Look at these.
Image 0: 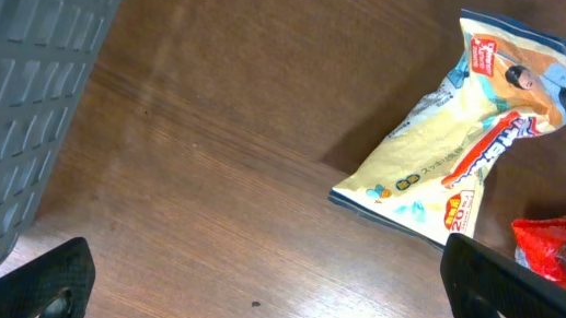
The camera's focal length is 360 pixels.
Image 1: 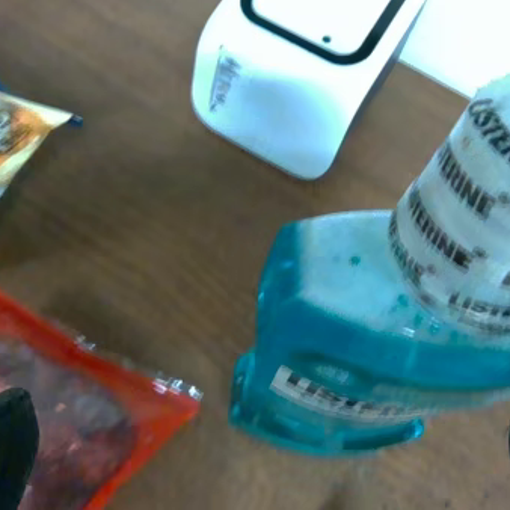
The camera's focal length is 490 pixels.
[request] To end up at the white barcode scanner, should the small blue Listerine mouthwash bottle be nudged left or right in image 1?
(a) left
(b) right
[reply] (a)
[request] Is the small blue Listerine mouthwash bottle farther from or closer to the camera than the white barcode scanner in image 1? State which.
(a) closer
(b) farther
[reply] (a)
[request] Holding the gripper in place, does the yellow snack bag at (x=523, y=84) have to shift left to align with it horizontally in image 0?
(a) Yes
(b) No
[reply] (a)
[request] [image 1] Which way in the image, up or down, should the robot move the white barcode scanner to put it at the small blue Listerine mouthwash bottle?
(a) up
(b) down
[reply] (b)
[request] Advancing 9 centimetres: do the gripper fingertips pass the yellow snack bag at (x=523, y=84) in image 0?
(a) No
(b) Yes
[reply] (a)
